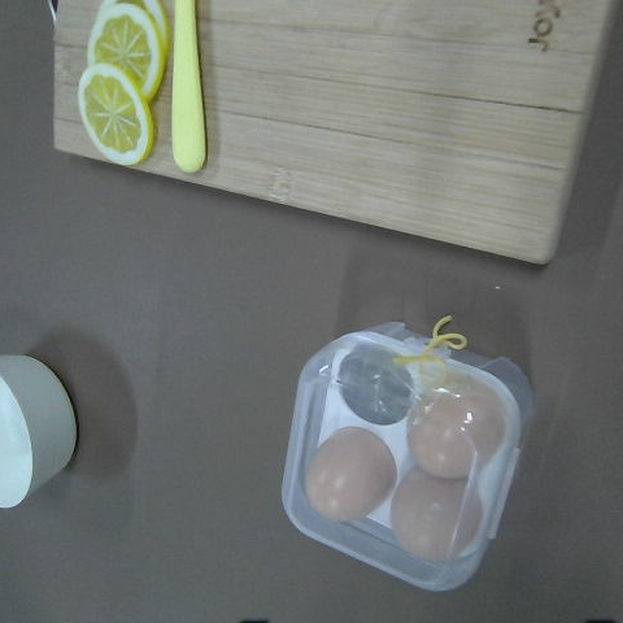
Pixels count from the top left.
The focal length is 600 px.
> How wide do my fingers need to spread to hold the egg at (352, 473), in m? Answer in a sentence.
Width-wise, the egg at (352, 473) comes in at 0.05 m.
